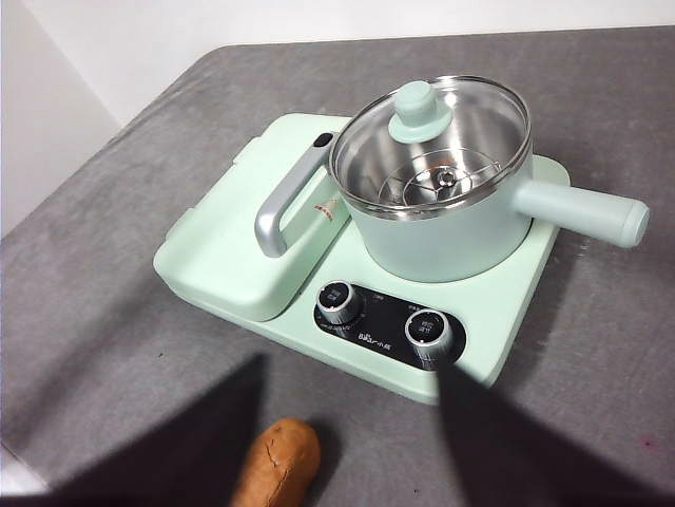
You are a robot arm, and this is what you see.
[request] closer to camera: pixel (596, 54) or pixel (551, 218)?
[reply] Pixel (551, 218) is the nearer one.
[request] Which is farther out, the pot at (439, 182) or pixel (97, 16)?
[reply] Pixel (97, 16) is deeper.
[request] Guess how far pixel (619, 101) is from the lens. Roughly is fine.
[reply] Pixel (619, 101) sits about 539 millimetres away.
